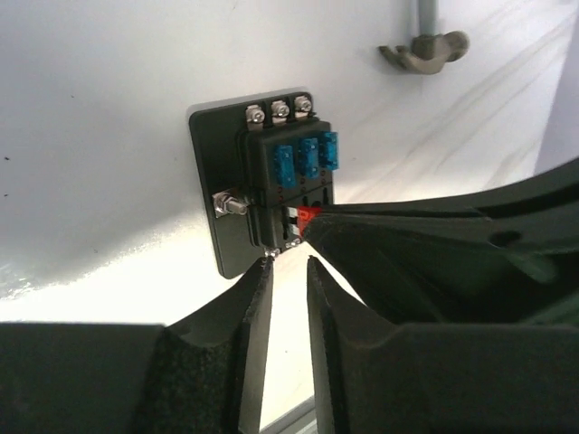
distance the fuse box near (271, 181) and the spot at pixel (242, 259)
In cm, please. Reply in plain English.
A string stretched from the fuse box near (271, 181) to the spot at pixel (242, 259) would measure 4.8 cm.

How far does the camera sit from the fuse box near (271, 181), in cm? Reply in plain English.
From the lens, the fuse box near (271, 181) is about 16.1 cm away.

depth of the spot at pixel (318, 33)
In cm, please. Reply in plain English.
Relative to the camera, the spot at pixel (318, 33) sits at a depth of 18.3 cm.

In this photo, does the spot at pixel (242, 117) lie less than 9.2 cm from the point the shot was taken from? (Y/N)
N.

So which is further, the spot at pixel (242, 259) or the spot at pixel (69, 143)? Reply in plain English.
As for the spot at pixel (242, 259) and the spot at pixel (69, 143), the farther away is the spot at pixel (242, 259).

